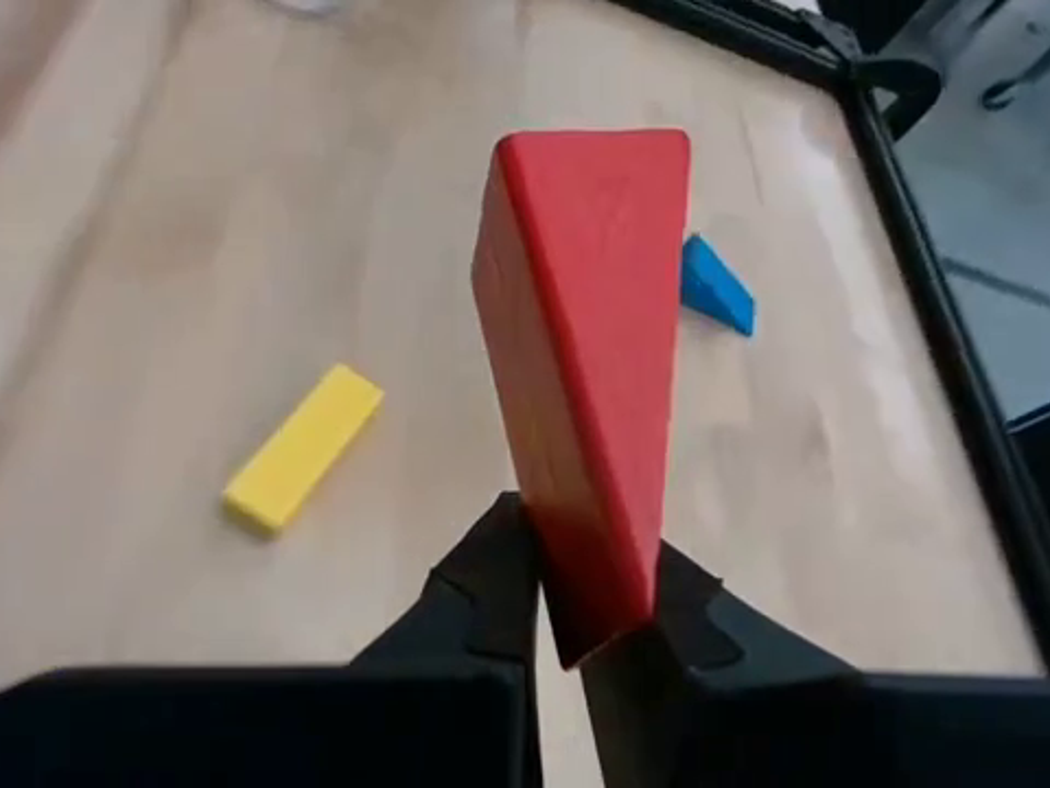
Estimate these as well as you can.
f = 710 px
Q1. Turn this photo 90° to the right: does the blue block located at (716, 294) end up above or below the yellow block located at (267, 489)?
A1. below

Q2. Reading across the image the way English is read, which one comes earlier, the yellow block located at (267, 489) or the blue block located at (716, 294)?
A2. the yellow block

Q3. Sweeping a ruler's edge top-to-bottom across the picture, which object does it meet first, the red block located at (574, 272) or the yellow block located at (267, 489)?
A3. the red block

Q4. Were the photo printed and hung upside down on a wall, which of the red block located at (574, 272) or the yellow block located at (267, 489) would be seen nearer the floor?
A4. the red block

